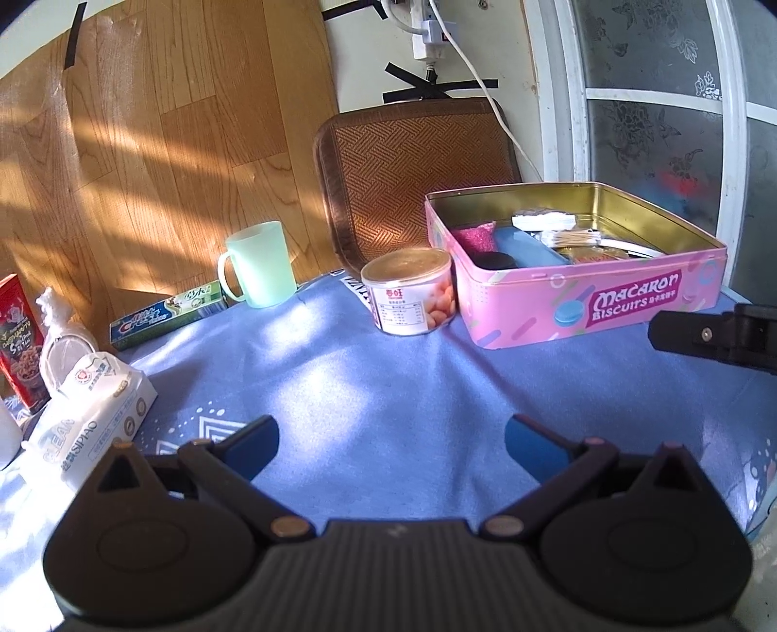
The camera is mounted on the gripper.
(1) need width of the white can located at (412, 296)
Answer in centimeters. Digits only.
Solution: 7.6
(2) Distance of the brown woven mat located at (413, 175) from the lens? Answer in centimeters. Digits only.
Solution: 53.7
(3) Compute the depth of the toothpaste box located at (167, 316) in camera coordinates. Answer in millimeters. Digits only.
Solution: 441
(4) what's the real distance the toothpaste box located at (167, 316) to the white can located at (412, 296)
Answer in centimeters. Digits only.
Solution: 36.4
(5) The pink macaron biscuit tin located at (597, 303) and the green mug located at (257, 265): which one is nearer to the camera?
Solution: pink macaron biscuit tin
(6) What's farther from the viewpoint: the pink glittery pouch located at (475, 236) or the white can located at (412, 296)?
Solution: pink glittery pouch
